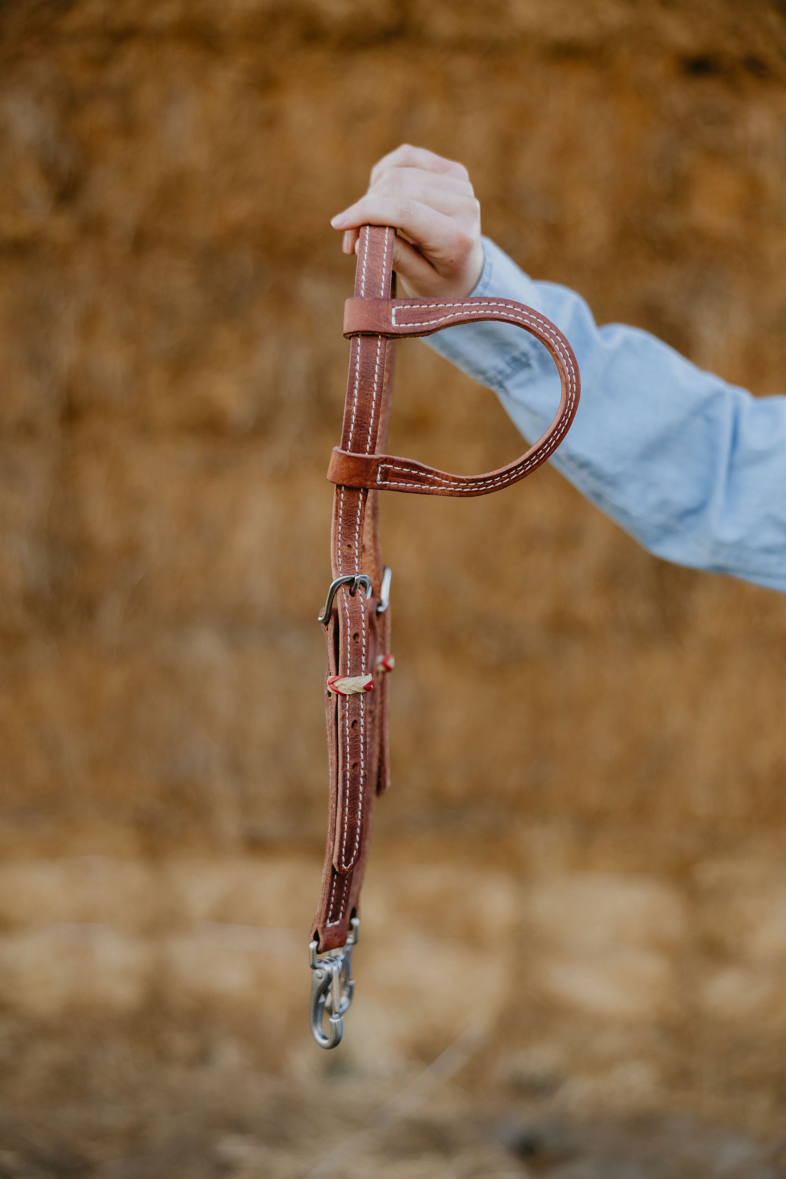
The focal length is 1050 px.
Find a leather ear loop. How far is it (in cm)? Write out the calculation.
Location: (426, 325)
Opposite edges: (342, 486), (537, 314)
Span in pixels = √((537 - 342)² + (486 - 314)²) = 260 px
Physical span ≈ 14.9 cm
Depth = focal length · physical span / span in pixels = 1050 · 14.9 / 260 = 60.2 cm
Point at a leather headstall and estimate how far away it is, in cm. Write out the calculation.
Location: (368, 579)
Opposite edges: (321, 1045), (392, 231)
Span in pixels = √((392 - 321)² + (1045 - 231)²) = 817 px
Physical span ≈ 47.4 cm
Depth = focal length · physical span / span in pixels = 1050 · 47.4 / 817 = 60.9 cm
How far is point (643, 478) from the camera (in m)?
0.72
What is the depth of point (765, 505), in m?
0.72
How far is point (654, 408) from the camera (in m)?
0.71
